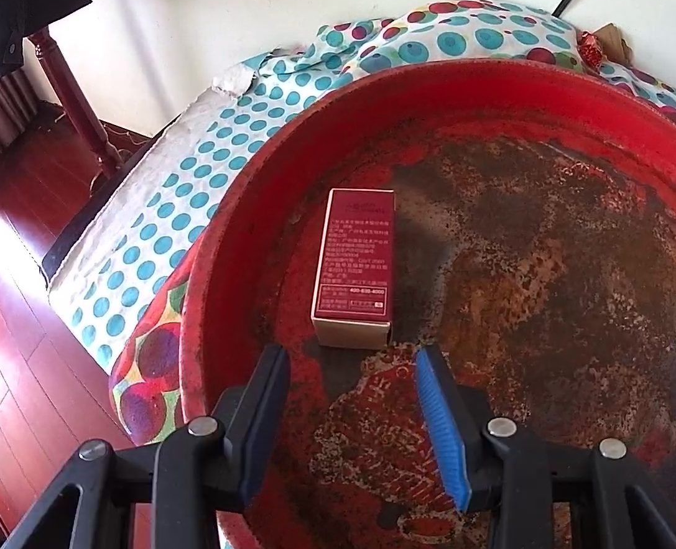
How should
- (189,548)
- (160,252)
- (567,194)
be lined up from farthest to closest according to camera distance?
1. (160,252)
2. (567,194)
3. (189,548)

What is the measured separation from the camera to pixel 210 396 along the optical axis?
0.118 metres

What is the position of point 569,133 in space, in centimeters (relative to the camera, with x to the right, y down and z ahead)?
(16.5, -9.9, 22.2)

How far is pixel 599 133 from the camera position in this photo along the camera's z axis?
218mm

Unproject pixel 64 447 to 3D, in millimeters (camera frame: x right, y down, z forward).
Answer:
(-704, 458, 721)

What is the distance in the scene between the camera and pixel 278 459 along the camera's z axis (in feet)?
0.452

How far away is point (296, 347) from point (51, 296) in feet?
1.353

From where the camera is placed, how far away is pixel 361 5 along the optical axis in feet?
1.404

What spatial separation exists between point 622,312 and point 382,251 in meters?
0.129

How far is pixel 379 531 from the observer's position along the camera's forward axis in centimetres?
12.0

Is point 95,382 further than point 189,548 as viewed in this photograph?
Yes

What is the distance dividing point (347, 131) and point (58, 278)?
0.420m

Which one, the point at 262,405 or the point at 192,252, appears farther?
the point at 192,252

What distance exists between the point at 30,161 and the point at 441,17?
6.783ft

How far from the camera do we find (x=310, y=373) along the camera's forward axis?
15.7 cm

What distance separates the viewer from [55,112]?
1.654 meters

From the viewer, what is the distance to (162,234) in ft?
1.358
